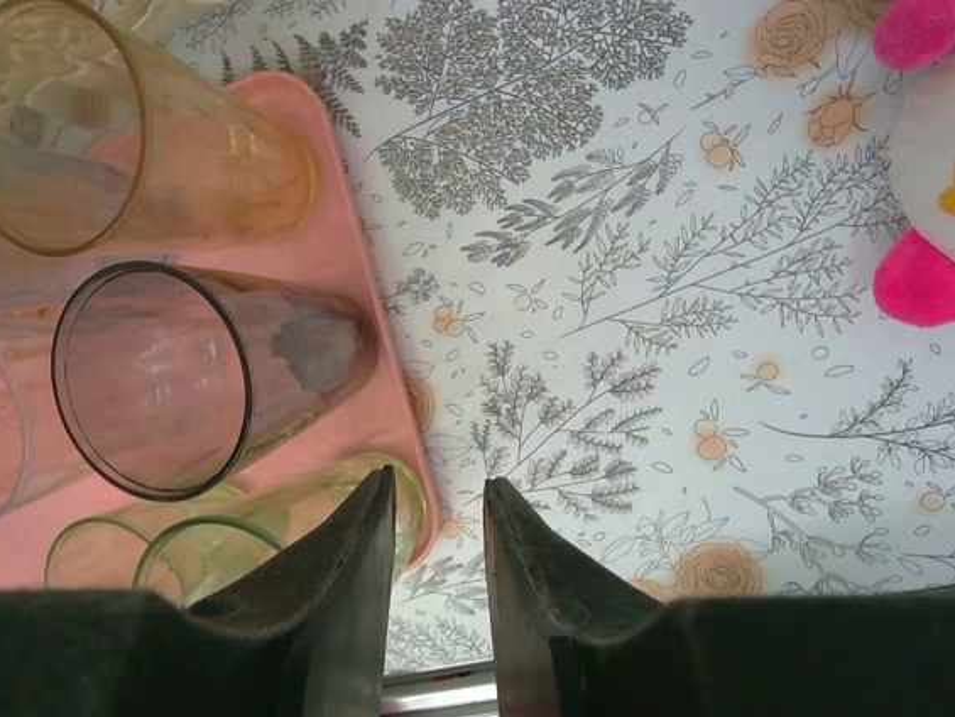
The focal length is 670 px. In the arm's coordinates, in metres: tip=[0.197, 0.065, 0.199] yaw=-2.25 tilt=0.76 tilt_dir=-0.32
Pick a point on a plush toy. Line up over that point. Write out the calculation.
Plush toy: at (928, 279)
Spot straight below the gripper: (567, 380)
Gap right in the picture ≈ 0.137 m
Gap up in the picture ≈ 0.049 m
Picture right, in the arm's axes = (cos(yaw), sin(yaw)) = (cos(-2.25), sin(-2.25)) = (-0.628, -0.778)
Picture up, in the arm's axes = (-sin(yaw), cos(yaw)) = (0.778, -0.628)
Move = gap right × picture right + gap up × picture up = 0.137 × (-0.628, -0.778) + 0.049 × (0.778, -0.628) = (-0.048, -0.137) m
Goal = tip + move = (0.197, 0.065) + (-0.048, -0.137) = (0.149, -0.072) m
Distance to move = √((-0.048)² + (-0.137)²) = 0.145 m
Lined up already (within 0.02 m)? 0.145 ≥ 0.02, so no
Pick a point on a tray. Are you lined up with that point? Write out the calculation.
Tray: at (0, 553)
Spot straight below the gripper: (567, 380)
Gap right in the picture ≈ -0.389 m
Gap up in the picture ≈ -0.138 m
Picture right, in the arm's axes = (cos(yaw), sin(yaw)) = (cos(-2.25), sin(-2.25)) = (-0.628, -0.778)
Picture up, in the arm's axes = (-sin(yaw), cos(yaw)) = (0.778, -0.628)
Move = gap right × picture right + gap up × picture up = -0.389 × (-0.628, -0.778) + (-0.138) × (0.778, -0.628) = (0.137, 0.389) m
Goal = tip + move = (0.197, 0.065) + (0.137, 0.389) = (0.334, 0.454) m
Distance to move = √(0.137² + 0.389²) = 0.412 m
Lined up (within 0.02 m)? 0.412 ≥ 0.02, so no
